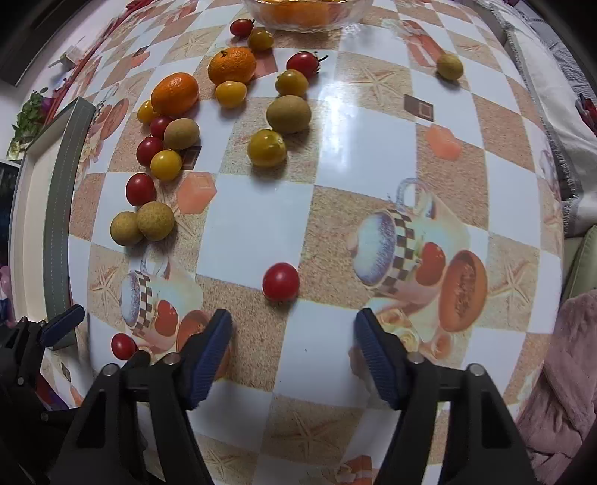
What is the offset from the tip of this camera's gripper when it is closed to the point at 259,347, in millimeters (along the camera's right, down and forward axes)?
(-22, 19, 1)

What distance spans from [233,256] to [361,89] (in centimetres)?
14.8

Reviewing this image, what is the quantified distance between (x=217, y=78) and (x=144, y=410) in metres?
0.279

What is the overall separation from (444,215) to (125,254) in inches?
8.97

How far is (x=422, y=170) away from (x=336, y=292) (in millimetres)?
95

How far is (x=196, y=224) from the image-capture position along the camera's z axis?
0.451ft

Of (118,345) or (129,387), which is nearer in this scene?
(129,387)

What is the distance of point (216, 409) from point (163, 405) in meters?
0.106

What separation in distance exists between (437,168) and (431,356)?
12.3 cm

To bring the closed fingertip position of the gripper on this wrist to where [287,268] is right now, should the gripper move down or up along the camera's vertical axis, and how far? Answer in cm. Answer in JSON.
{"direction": "up", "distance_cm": 2.9}

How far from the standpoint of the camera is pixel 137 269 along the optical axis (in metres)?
0.142

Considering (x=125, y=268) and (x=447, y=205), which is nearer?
(x=447, y=205)

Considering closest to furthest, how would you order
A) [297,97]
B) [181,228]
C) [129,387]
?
1. [129,387]
2. [297,97]
3. [181,228]

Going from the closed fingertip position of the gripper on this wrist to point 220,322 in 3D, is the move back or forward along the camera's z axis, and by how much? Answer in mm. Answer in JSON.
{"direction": "back", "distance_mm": 24}

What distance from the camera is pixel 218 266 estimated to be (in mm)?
135

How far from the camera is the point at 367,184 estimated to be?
0.127 m

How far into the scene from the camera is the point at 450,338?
116 mm

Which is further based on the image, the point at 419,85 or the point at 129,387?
the point at 419,85

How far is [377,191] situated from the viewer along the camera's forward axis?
126mm

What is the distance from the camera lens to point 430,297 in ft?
0.394

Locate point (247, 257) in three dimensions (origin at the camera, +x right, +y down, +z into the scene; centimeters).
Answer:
(-2.7, 0.2, 13.3)

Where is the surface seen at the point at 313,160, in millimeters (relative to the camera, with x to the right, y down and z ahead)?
(12, -57, 131)

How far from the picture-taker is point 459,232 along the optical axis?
0.391 feet

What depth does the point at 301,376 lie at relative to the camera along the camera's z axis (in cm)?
12.7

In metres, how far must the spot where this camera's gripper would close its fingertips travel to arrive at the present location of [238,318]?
0.034

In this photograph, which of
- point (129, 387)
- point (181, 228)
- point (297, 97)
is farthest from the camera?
point (181, 228)

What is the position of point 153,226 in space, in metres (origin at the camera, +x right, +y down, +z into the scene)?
(-0.084, -0.017, 0.119)
